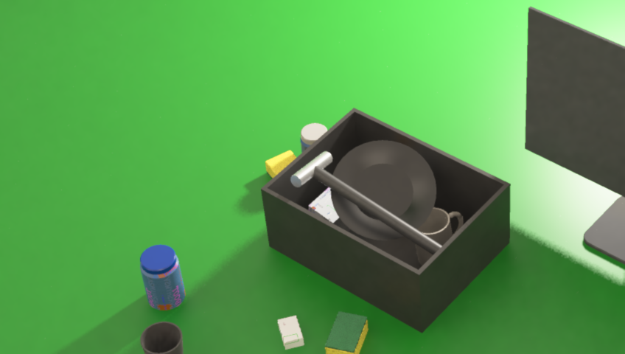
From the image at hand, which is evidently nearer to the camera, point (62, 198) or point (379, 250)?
point (379, 250)

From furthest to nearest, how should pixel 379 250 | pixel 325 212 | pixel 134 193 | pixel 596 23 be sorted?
pixel 596 23 → pixel 134 193 → pixel 325 212 → pixel 379 250

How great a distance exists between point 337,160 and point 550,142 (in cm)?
45.3

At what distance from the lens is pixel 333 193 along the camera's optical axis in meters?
3.026

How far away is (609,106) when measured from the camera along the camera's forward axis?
9.532 ft

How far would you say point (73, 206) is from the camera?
3.278m

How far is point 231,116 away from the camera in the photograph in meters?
3.450

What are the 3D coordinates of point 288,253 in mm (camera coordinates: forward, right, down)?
(3105, -50, 158)

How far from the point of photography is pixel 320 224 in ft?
9.689

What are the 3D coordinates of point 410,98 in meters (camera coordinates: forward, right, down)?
(3.443, 0.226, -0.180)

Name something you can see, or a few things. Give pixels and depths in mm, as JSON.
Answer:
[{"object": "sponge", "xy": [347, 334], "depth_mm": 2902}, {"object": "hammer", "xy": [360, 200], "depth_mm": 2984}]

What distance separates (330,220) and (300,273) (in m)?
0.129

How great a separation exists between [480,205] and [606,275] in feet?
0.953

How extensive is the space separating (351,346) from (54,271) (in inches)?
26.76

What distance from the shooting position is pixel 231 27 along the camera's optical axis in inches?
145.14

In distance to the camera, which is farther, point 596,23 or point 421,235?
point 596,23

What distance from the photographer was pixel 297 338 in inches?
115.23

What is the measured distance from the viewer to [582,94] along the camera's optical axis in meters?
2.937
